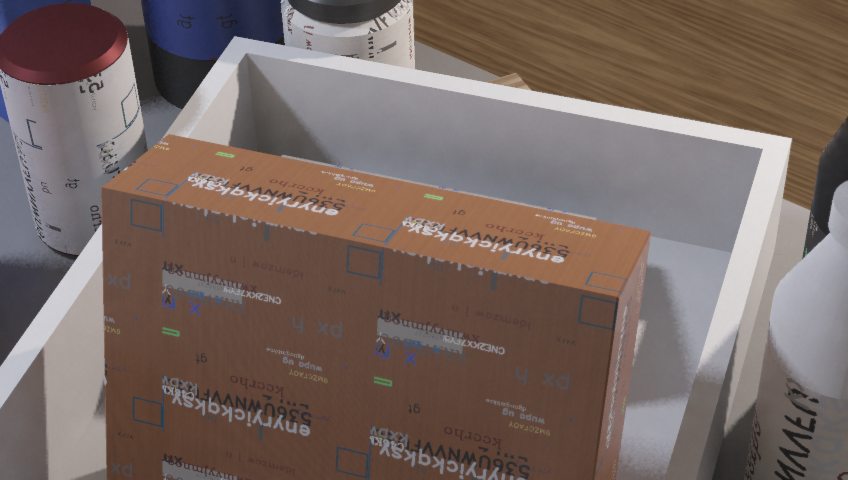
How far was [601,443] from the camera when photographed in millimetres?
653

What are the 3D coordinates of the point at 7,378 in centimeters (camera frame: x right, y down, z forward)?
(-18.0, 6.0, 73.1)

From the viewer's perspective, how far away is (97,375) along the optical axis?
0.80 m

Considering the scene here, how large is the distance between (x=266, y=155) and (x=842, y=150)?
240 mm

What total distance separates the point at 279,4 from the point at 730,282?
33.0 cm

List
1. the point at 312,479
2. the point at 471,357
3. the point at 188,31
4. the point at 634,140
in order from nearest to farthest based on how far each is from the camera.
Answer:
the point at 471,357 → the point at 312,479 → the point at 634,140 → the point at 188,31

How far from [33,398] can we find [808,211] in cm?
42.1

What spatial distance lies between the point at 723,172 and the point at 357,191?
0.796ft

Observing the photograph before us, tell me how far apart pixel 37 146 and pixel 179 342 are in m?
0.20

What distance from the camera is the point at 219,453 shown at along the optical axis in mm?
708

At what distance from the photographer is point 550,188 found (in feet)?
2.93

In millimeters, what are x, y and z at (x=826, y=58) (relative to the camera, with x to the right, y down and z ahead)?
(554, -250, 2331)

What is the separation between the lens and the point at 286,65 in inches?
35.36

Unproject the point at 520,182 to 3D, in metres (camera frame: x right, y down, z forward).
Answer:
(0.051, -0.031, 0.899)

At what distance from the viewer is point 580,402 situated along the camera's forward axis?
64.2cm

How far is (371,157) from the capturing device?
3.025 feet

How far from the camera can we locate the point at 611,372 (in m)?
0.64

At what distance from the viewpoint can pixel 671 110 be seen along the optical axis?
2.25m

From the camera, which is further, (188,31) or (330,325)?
(188,31)

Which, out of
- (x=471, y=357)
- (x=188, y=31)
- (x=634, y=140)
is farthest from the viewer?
(x=188, y=31)

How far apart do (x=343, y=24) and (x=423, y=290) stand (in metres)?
0.28

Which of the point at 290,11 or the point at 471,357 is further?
the point at 290,11

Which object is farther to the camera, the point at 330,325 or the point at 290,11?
the point at 290,11
